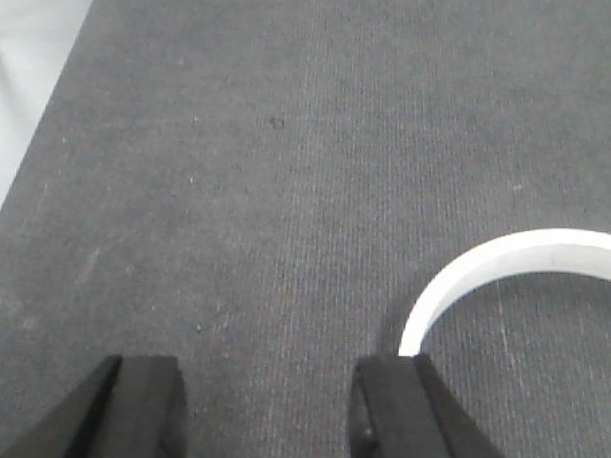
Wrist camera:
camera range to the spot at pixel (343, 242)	13 inches
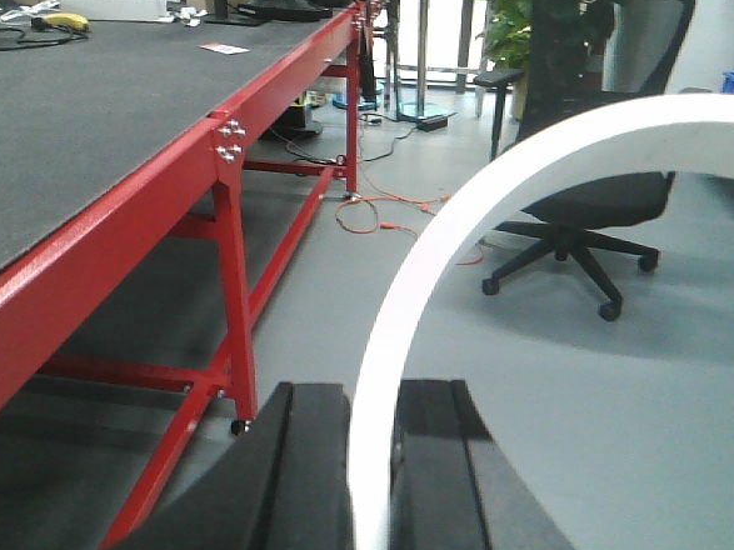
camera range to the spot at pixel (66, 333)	26 inches
